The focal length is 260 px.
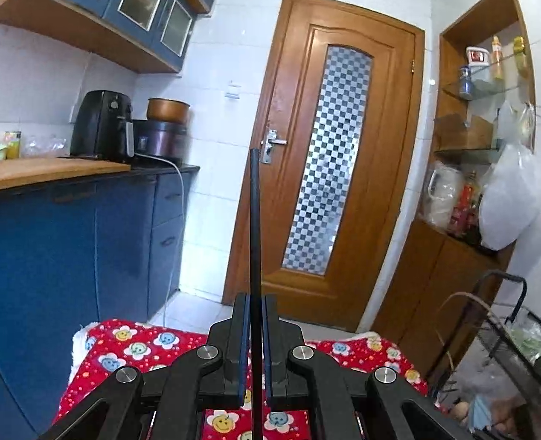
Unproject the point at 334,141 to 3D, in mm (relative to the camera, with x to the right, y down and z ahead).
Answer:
(334, -413, 1309)

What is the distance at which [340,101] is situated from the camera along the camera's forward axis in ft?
4.139

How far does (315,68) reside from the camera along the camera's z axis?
48.23 inches

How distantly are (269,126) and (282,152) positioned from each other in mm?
155

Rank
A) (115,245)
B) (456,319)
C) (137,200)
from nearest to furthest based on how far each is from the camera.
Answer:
1. (456,319)
2. (115,245)
3. (137,200)

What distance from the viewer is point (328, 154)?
52.17 inches

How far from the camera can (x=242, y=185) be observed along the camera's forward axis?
1.400 m

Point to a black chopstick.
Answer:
(255, 281)

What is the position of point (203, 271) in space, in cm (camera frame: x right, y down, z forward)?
(-40.3, 30.6, 152.9)

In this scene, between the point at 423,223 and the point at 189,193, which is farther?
the point at 189,193

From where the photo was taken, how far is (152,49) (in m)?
0.946

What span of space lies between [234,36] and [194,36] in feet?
0.816

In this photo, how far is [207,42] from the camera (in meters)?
1.247

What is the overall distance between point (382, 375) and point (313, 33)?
156.8 centimetres

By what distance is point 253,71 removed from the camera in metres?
1.272

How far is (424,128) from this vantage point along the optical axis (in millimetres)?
1227

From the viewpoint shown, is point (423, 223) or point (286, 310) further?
point (286, 310)

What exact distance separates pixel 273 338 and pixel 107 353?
355 millimetres
